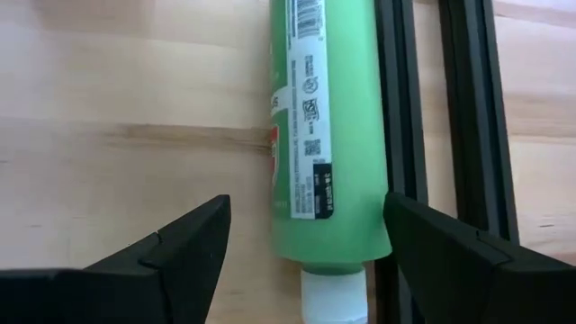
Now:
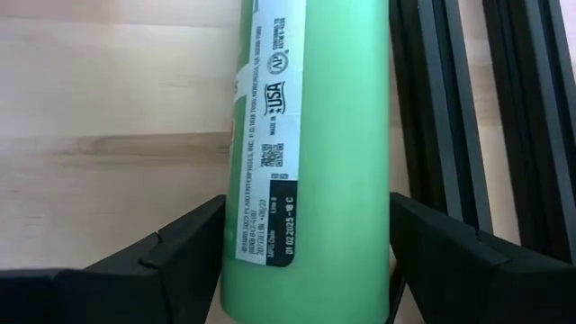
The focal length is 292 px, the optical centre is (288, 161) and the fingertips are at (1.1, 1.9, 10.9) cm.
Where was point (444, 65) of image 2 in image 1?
[401, 88]
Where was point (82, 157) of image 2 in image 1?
[125, 140]
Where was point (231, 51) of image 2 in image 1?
[247, 67]
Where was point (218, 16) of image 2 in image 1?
[236, 40]
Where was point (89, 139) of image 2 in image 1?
[130, 126]
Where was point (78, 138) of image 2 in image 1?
[122, 124]
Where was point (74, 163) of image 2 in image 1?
[118, 144]
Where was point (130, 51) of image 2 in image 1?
[163, 62]
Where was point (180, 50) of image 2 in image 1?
[205, 64]
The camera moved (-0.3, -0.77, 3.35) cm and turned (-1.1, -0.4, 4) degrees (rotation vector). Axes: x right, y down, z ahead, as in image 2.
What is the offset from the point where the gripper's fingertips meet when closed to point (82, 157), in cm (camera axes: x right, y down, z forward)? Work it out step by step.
Same point in image 1: (125, 140)
Lens distortion: small
With the camera's turn undone = (125, 140) rotated by (1.1, 0.4, -4) degrees = (126, 146)
Disparity in x = 126 - 82 = 44 px
Pixels from centre = 126 - 288 = -162 px
Depth = (focal length · move right - pixels from centre · move ahead) / disparity = (292 · (-0.3) - (-162) · 3.35) / 44 = (-87.6 - (-542.7)) / 44 = 455.1 / 44 = 10.3 cm
Right of the camera = (x - centre x) · depth / focal length = (82 - 288) · 10.3 / 292 = -7.3 cm
Down from the camera = (y - centre y) · depth / focal length = (157 - 161) · 10.3 / 292 = -0.1 cm
From the fingertips = (right, down, depth) - fingertips = (-7.3, -0.1, 10.3) - (1.1, 1.9, 10.9) = (-8.4, -2.0, -0.6) cm
Between the fingers? no
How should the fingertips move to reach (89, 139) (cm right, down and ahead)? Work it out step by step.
Same point in image 1: (130, 126)
Lens distortion: small
With the camera's turn undone = (130, 126) rotated by (1.1, 0.4, -4) degrees = (130, 131)
Disparity in x = 130 - 89 = 41 px
Pixels from centre = 130 - 288 = -158 px
Depth = (focal length · move right - pixels from centre · move ahead) / disparity = (292 · (-0.3) - (-158) · 3.35) / 41 = (-87.6 - (-529.3)) / 41 = 441.7 / 41 = 10.8 cm
Right of the camera = (x - centre x) · depth / focal length = (89 - 288) · 10.8 / 292 = -7.4 cm
Down from the camera = (y - centre y) · depth / focal length = (139 - 161) · 10.8 / 292 = -0.8 cm
From the fingertips = (right, down, depth) - fingertips = (-7.4, -0.8, 10.8) - (1.1, 1.9, 10.9) = (-8.5, -2.7, -0.1) cm
Between the fingers? no
